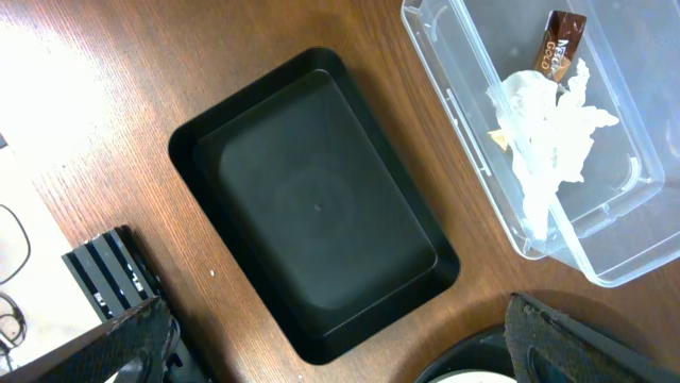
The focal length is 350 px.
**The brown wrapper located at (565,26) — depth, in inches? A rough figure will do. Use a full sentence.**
Along the camera's viewing axis, the brown wrapper located at (565,26) is 14 inches out.

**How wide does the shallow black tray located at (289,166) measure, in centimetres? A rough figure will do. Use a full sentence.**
The estimated width of the shallow black tray located at (289,166) is 20 centimetres.

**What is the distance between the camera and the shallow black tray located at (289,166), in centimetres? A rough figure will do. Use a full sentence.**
In this image, the depth of the shallow black tray located at (289,166) is roughly 36 centimetres.

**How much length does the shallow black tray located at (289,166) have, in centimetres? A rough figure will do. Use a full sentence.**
The estimate for the length of the shallow black tray located at (289,166) is 28 centimetres.

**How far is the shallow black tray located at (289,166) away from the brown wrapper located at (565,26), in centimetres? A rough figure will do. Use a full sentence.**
The segment joining the shallow black tray located at (289,166) and the brown wrapper located at (565,26) has a length of 32 centimetres.

